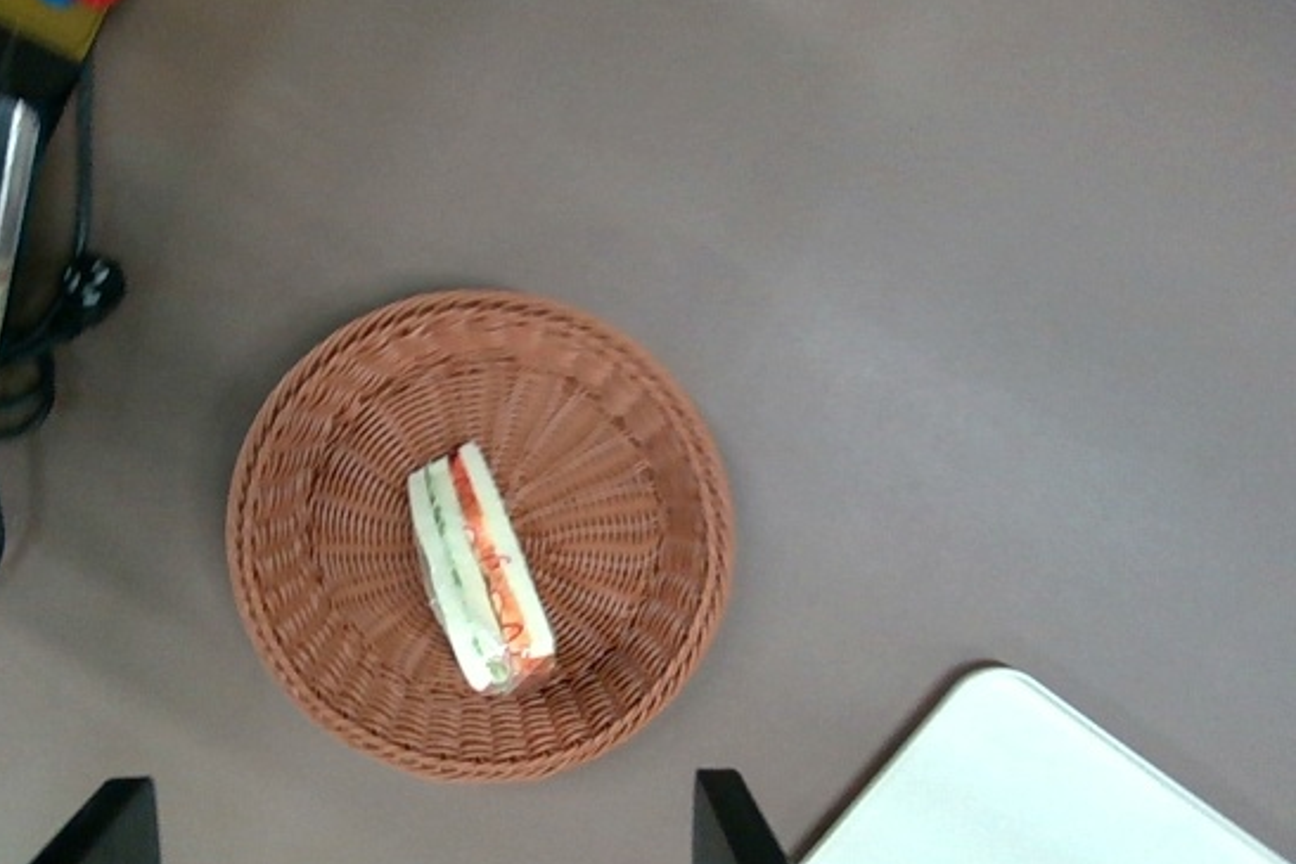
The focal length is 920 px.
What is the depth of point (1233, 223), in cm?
53.7
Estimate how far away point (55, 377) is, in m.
0.58
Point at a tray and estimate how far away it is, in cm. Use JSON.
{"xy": [1107, 850], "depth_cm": 60.5}
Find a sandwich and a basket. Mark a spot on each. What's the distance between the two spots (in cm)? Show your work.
Sandwich: at (479, 571), depth: about 50.0 cm
Basket: at (290, 614), depth: about 55.8 cm
Difference across the image: about 12.3 cm
Depth difference = 55.8 - 50.0 = 5.8 cm
Distance = sqrt(difference across the image^2 + depth difference^2) = sqrt(12.3^2 + 5.8^2) = 13.6 cm
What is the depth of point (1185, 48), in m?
0.52
